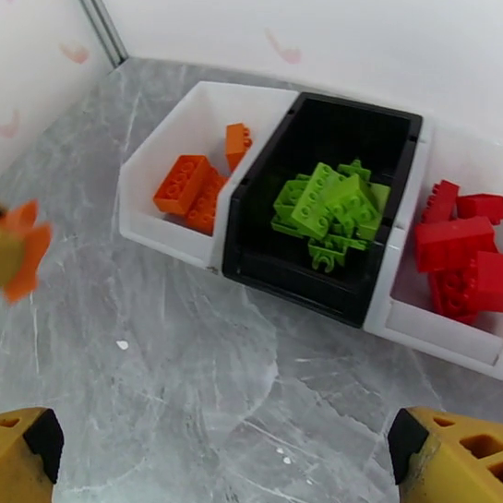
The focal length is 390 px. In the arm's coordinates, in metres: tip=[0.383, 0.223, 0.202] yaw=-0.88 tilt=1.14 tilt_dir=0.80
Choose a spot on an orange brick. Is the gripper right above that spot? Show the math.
Orange brick: at (180, 187)
Where the gripper would land: (289, 471)
Error right in the image: about -0.077 m
Error up in the image: about 0.253 m
Image right, in the arm's axes = (cos(yaw), sin(yaw)) = (cos(-0.88), sin(-0.88)) = (0.637, -0.771)
Image up, in the arm's axes = (-sin(yaw), cos(yaw)) = (0.771, 0.637)
Move = error right * image right + error up * image up = -0.077 * (0.637, -0.771) + 0.253 * (0.771, 0.637) = (0.146, 0.221) m
New position = tip + move = (0.383, 0.223) + (0.146, 0.221) = (0.529, 0.444) m
Distance to move = sqrt(0.146^2 + 0.221^2) = 0.265 m
Lined up (within 0.02 m)? 0.265 >= 0.02, so no
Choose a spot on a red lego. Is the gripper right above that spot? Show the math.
Red lego: at (487, 205)
Where the gripper would land: (289, 471)
Error right in the image: about 0.189 m
Error up in the image: about 0.164 m
Image right, in the arm's axes = (cos(yaw), sin(yaw)) = (cos(-0.88), sin(-0.88)) = (0.637, -0.771)
Image up, in the arm's axes = (-sin(yaw), cos(yaw)) = (0.771, 0.637)
Move = error right * image right + error up * image up = 0.189 * (0.637, -0.771) + 0.164 * (0.771, 0.637) = (0.247, -0.041) m
New position = tip + move = (0.383, 0.223) + (0.247, -0.041) = (0.630, 0.182) m
Distance to move = sqrt(0.247^2 + (-0.041)^2) = 0.250 m
Lined up (within 0.02 m)? 0.250 >= 0.02, so no
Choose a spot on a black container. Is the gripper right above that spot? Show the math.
Black container: at (333, 131)
Where the gripper would land: (289, 471)
Error right in the image: about 0.076 m
Error up in the image: about 0.279 m
Image right, in the arm's axes = (cos(yaw), sin(yaw)) = (cos(-0.88), sin(-0.88)) = (0.637, -0.771)
Image up, in the arm's axes = (-sin(yaw), cos(yaw)) = (0.771, 0.637)
Move = error right * image right + error up * image up = 0.076 * (0.637, -0.771) + 0.279 * (0.771, 0.637) = (0.264, 0.119) m
New position = tip + move = (0.383, 0.223) + (0.264, 0.119) = (0.647, 0.342) m
Distance to move = sqrt(0.264^2 + 0.119^2) = 0.290 m
Lined up (within 0.02 m)? 0.290 >= 0.02, so no
